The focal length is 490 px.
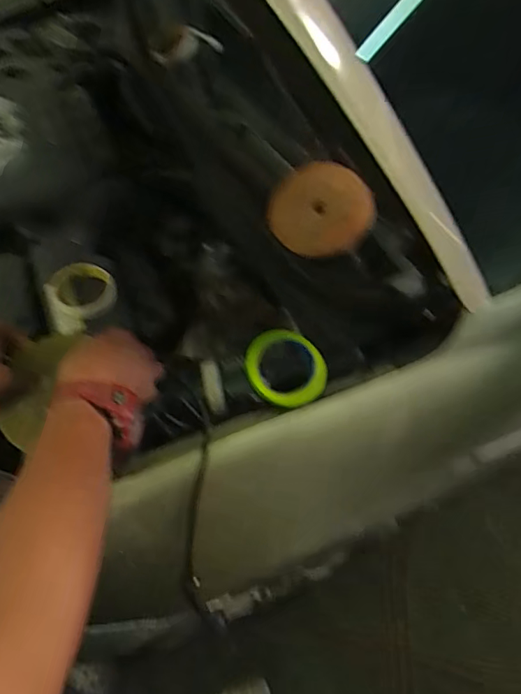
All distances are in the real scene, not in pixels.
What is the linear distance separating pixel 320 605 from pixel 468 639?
37.3 cm

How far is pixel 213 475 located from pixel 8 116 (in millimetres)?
884

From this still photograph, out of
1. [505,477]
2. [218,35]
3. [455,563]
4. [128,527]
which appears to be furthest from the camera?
[455,563]

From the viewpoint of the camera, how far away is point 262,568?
2.250 feet

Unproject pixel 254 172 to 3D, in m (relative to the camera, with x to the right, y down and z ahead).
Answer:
(-0.010, -0.291, 0.819)

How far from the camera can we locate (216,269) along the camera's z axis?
78.8cm

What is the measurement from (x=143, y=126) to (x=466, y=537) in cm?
129.9

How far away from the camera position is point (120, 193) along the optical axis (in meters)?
0.958

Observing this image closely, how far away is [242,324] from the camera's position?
29.66 inches

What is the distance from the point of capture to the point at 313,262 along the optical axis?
726 mm

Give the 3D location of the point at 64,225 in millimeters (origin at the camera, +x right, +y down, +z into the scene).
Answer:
(-355, -220, 889)

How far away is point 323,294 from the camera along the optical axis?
0.747 m

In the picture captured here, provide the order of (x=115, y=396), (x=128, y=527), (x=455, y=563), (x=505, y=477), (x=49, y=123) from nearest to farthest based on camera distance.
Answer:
(x=115, y=396)
(x=128, y=527)
(x=49, y=123)
(x=505, y=477)
(x=455, y=563)

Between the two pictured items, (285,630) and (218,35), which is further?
(285,630)

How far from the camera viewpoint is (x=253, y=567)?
26.73 inches

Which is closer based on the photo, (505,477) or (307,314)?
(307,314)

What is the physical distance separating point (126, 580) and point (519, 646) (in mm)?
1082

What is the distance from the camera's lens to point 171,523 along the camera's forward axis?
2.043 feet

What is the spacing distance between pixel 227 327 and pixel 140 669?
921 mm

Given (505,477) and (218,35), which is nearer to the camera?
(218,35)

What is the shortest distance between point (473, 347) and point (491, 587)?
3.076ft

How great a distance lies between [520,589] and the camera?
1.276 m

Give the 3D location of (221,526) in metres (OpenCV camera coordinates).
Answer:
(-0.051, 0.233, 0.637)
